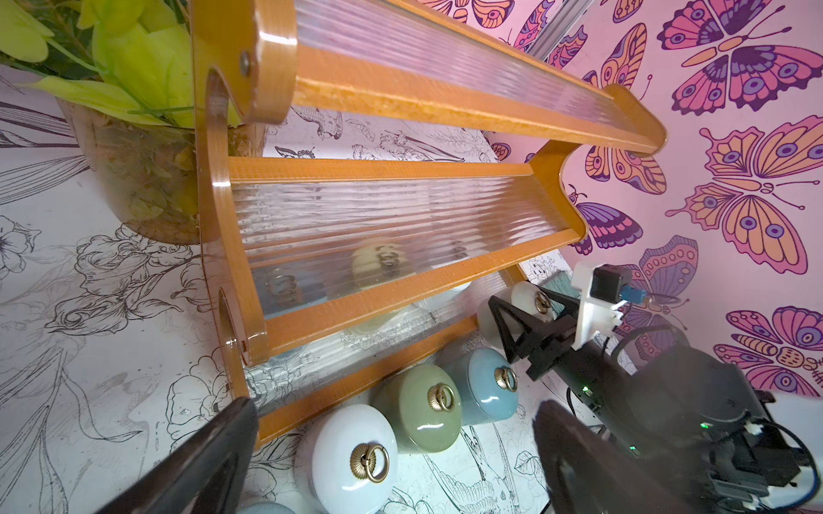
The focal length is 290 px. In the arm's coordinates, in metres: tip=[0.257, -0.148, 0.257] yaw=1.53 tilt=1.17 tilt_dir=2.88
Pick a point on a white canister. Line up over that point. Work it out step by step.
White canister: pixel (347, 450)
Spot straight below the gripper: (278, 461)
Gap right in the image ≈ 0.039 m
Gap up in the image ≈ 0.004 m
Image right, in the arm's axes = (cos(yaw), sin(yaw)) = (cos(1.53), sin(1.53)) = (0.041, 0.999)
Image up, in the arm's axes = (-sin(yaw), cos(yaw)) = (-0.999, 0.041)
Move = gap right · image right + gap up · image up = 0.039 · (0.041, 0.999) + 0.004 · (-0.999, 0.041) = (-0.002, 0.039) m
Target = tip + move = (0.257, -0.148) + (-0.002, 0.039) = (0.255, -0.109) m
Distance to move = √((-0.002)² + 0.039²) = 0.039 m
Lined up before the move (within 0.02 m)? 0.039 ≥ 0.02, so no
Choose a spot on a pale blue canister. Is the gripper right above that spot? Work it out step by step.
Pale blue canister: pixel (484, 377)
Spot straight below the gripper: (278, 461)
Gap right in the image ≈ 0.192 m
Gap up in the image ≈ 0.073 m
Image right, in the arm's axes = (cos(yaw), sin(yaw)) = (cos(1.53), sin(1.53)) = (0.041, 0.999)
Image up, in the arm's axes = (-sin(yaw), cos(yaw)) = (-0.999, 0.041)
Move = gap right · image right + gap up · image up = 0.192 · (0.041, 0.999) + 0.073 · (-0.999, 0.041) = (-0.065, 0.195) m
Target = tip + move = (0.257, -0.148) + (-0.065, 0.195) = (0.192, 0.047) m
Distance to move = √((-0.065)² + 0.195²) = 0.206 m
Lined up (within 0.02 m)? 0.206 ≥ 0.02, so no
